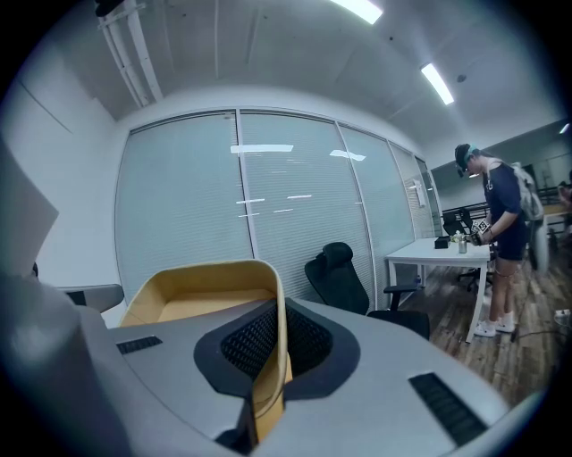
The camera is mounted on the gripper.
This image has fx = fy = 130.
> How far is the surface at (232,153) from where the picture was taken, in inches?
35.6 inches
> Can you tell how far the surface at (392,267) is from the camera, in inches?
46.4 inches
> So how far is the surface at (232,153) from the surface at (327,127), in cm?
105.0 centimetres
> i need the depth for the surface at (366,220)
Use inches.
47.4 inches
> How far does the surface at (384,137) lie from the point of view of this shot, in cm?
153.2 centimetres
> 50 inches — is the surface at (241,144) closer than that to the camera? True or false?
true
